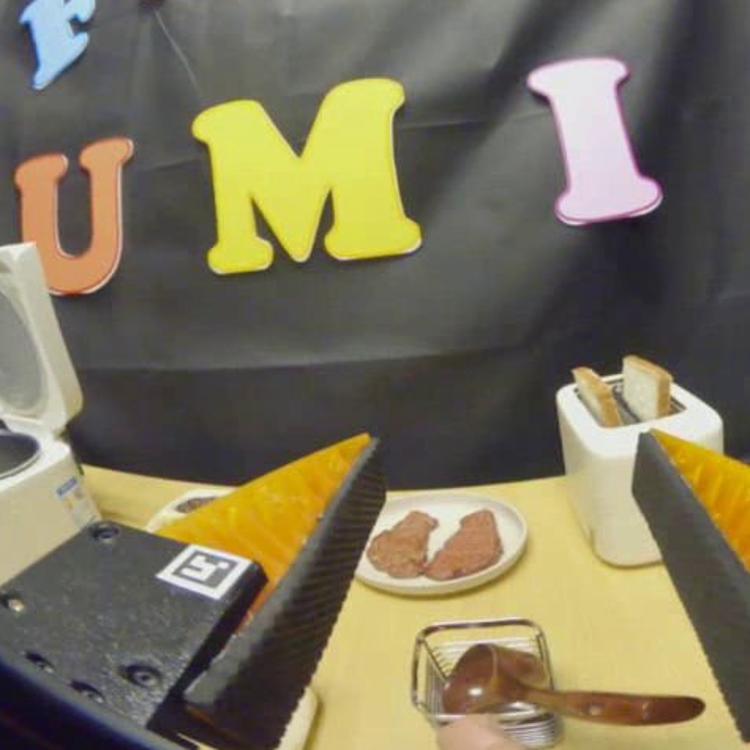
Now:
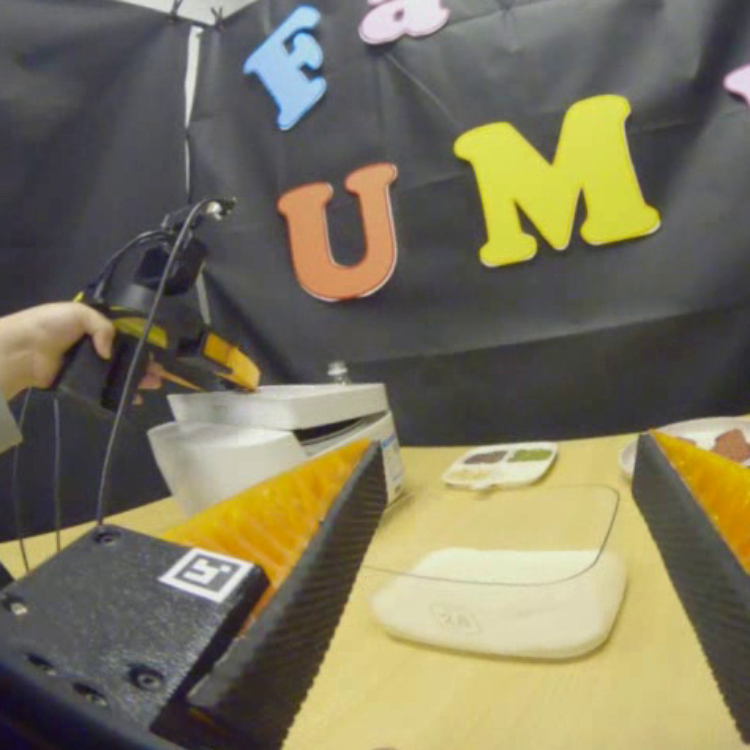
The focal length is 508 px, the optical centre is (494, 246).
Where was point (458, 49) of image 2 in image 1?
[227, 10]
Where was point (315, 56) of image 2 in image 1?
[87, 8]
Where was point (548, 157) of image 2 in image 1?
[297, 146]
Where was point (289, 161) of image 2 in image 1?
[34, 127]
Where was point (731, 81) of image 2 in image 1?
[536, 79]
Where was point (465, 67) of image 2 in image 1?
[228, 31]
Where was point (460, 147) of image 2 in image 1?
[199, 125]
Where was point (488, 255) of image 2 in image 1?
[218, 259]
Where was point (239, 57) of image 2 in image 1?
[20, 5]
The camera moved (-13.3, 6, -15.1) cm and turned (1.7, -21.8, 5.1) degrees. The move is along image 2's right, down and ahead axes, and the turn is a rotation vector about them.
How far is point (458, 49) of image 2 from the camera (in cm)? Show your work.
In image 1: (227, 10)
Lens distortion: too large to triangulate
Estimated depth ≈ 103.6 cm
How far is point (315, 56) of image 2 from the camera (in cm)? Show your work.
In image 1: (87, 8)
Lens distortion: too large to triangulate
Estimated depth ≈ 115.6 cm
